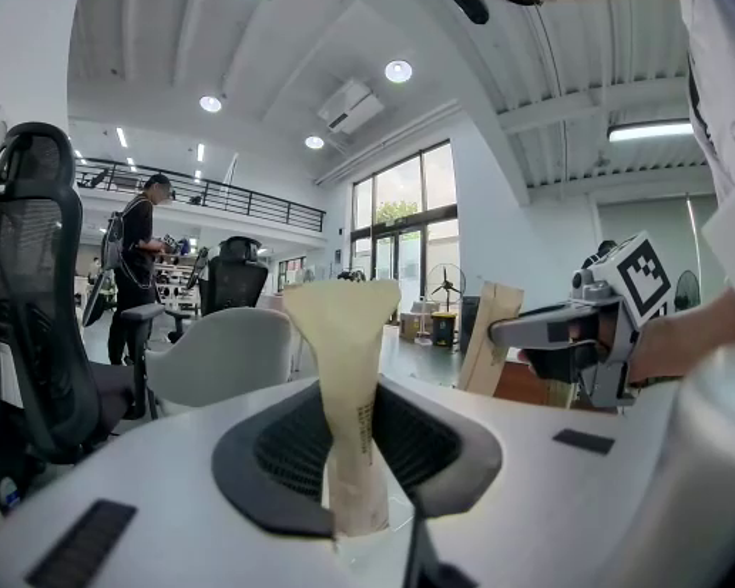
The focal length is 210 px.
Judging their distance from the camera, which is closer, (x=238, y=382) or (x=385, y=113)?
(x=238, y=382)

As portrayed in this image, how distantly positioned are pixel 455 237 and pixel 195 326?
450.7 centimetres

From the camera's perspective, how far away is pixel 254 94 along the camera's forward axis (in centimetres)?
362.6

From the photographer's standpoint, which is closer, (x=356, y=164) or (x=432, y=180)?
(x=432, y=180)

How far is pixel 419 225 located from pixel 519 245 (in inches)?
85.72

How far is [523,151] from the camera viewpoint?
2.062 meters

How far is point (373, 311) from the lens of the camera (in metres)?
0.090

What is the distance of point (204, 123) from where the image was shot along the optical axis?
3698mm

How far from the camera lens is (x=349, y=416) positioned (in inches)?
3.41

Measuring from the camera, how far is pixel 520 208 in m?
3.035

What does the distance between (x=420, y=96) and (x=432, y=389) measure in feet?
19.609

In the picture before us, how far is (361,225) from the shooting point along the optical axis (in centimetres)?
592.0

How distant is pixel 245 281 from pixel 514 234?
383.9 cm

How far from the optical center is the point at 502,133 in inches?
61.60

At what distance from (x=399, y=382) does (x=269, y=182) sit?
6.840 meters

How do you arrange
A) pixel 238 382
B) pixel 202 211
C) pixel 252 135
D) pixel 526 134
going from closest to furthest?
1. pixel 238 382
2. pixel 526 134
3. pixel 202 211
4. pixel 252 135

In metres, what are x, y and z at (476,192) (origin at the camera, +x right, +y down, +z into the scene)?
(2.025, -1.806, 3.502)

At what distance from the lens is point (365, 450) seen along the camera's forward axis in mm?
97

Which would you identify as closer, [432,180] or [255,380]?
[255,380]

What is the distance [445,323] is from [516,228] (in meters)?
1.976

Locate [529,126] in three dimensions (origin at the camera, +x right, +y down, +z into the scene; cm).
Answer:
(154.2, -150.0, 140.9)

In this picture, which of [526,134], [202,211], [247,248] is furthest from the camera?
[202,211]

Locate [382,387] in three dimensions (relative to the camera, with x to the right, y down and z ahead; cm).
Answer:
(0.7, 4.3, 9.6)
